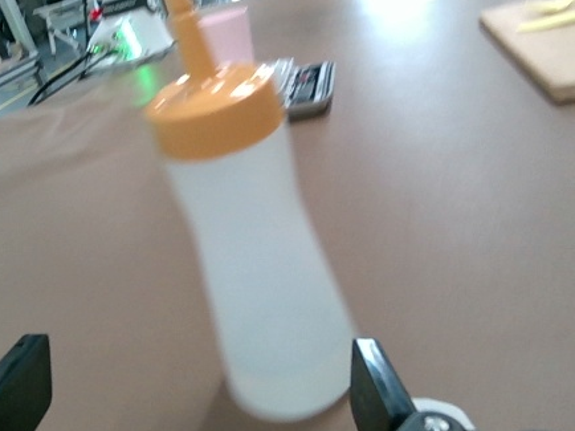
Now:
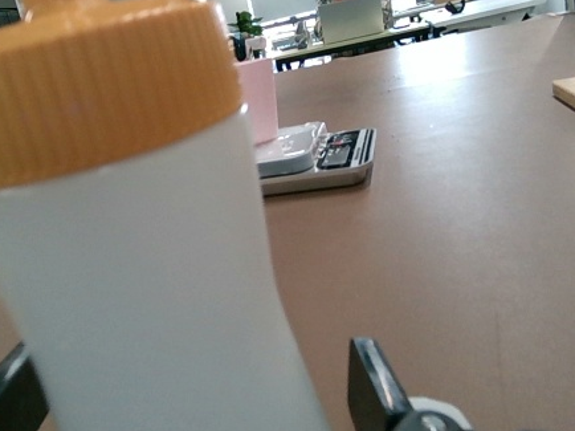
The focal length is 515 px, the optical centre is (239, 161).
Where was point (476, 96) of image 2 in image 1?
[419, 25]
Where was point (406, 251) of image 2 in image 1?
[357, 164]
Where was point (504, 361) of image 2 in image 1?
[413, 228]
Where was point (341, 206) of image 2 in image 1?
[310, 132]
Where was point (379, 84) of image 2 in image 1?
[338, 11]
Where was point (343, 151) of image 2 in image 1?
[309, 86]
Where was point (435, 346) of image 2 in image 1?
[373, 224]
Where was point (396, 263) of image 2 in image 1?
[351, 173]
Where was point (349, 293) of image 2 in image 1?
[319, 196]
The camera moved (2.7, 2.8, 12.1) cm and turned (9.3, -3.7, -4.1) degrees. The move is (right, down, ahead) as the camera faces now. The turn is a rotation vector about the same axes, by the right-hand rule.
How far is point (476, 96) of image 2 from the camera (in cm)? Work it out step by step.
In image 1: (419, 25)
Lens distortion: small
With the camera's turn undone = (419, 25) rotated by (-9.3, 3.7, 4.1) degrees = (458, 123)
Shift in y = 123 - 96 = 27 px
Pixels from centre = 123 - 161 = -38 px
Depth = (focal length * move down - pixels from centre * move ahead) / shift = (515 * 2.8 - (-38) * 12.1) / 27 = (1442 - (-459.8)) / 27 = 1901.8 / 27 = 70.4 cm
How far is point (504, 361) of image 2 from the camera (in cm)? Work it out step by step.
In image 1: (413, 228)
Lens distortion: small
With the camera's turn undone = (413, 228) rotated by (-9.3, 3.7, 4.1) degrees = (450, 333)
Shift in x = 450 - 504 = -54 px
Pixels from centre = 450 - 239 = 211 px
Depth = (focal length * move right - pixels from centre * move ahead) / shift = (515 * 2.7 - 211 * 12.1) / (-54) = (1390.5 - 2553.1) / (-54) = -1162.6 / (-54) = 21.5 cm
